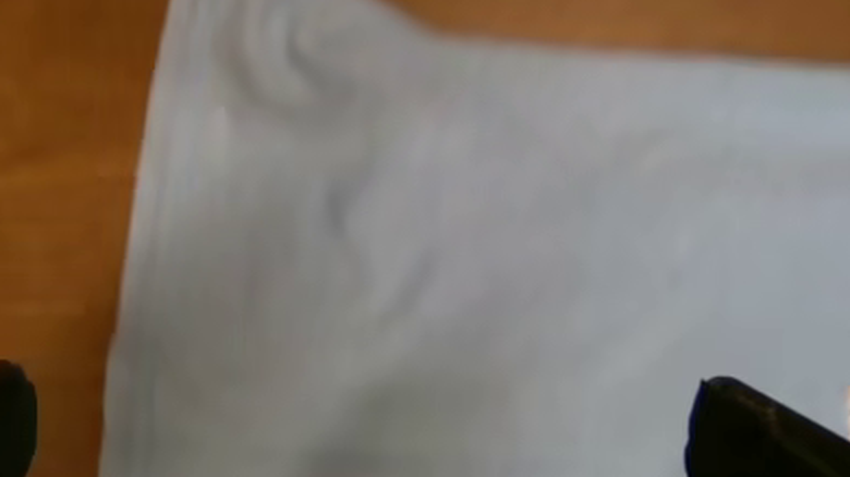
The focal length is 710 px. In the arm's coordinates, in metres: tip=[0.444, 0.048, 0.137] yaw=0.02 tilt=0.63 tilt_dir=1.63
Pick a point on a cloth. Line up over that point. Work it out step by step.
Cloth: pixel (478, 236)
Spot straight below the gripper: (373, 327)
Error right in the image: about 0.035 m
Error up in the image: about 0.030 m
Image right, in the arm's axes = (cos(yaw), sin(yaw)) = (cos(0.02), sin(0.02)) = (1.000, 0.020)
Image up, in the arm's axes = (-sin(yaw), cos(yaw)) = (-0.020, 1.000)
Move = error right * image right + error up * image up = 0.035 * (1.000, 0.020) + 0.030 * (-0.020, 1.000) = (0.034, 0.031) m
Target = tip + move = (0.444, 0.048) + (0.034, 0.031) = (0.478, 0.079) m
Length of the move = sqrt(0.034^2 + 0.031^2) = 0.046 m
Lined up before moving (within 0.02 m)? 0.046 >= 0.02, so no
